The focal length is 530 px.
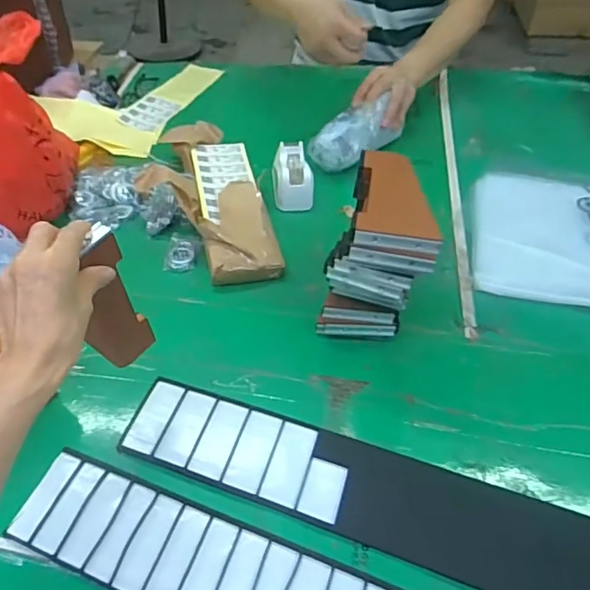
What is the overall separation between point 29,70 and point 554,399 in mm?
1064

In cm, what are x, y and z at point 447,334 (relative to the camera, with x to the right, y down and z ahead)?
(17.7, 5.0, 67.3)

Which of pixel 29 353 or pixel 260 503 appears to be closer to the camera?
pixel 29 353

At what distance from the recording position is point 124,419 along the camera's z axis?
1.750 ft

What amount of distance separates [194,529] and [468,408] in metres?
0.327

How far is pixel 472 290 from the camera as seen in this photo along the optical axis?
0.723 meters

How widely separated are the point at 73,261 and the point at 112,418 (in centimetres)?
25.4

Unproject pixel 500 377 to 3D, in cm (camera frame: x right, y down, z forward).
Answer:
(22.3, 9.5, 63.2)

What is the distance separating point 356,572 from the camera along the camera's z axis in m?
0.452

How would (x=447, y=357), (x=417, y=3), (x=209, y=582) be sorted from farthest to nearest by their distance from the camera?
(x=417, y=3), (x=447, y=357), (x=209, y=582)

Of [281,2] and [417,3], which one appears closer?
[281,2]

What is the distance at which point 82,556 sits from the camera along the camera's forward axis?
430 mm

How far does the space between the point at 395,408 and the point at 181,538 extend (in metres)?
0.263

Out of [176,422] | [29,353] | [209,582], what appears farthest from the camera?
[176,422]

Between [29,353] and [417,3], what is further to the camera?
[417,3]

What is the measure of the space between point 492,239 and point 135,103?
2.332ft

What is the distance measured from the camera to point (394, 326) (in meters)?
0.626

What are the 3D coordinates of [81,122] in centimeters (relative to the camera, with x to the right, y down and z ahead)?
(-40.6, -32.4, 95.3)

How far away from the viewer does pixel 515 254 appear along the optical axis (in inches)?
30.45

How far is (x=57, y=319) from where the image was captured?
0.317m

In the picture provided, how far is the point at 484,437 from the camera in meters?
0.581

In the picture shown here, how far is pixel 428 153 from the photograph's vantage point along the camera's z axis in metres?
0.978

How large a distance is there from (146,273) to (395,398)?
1.167ft
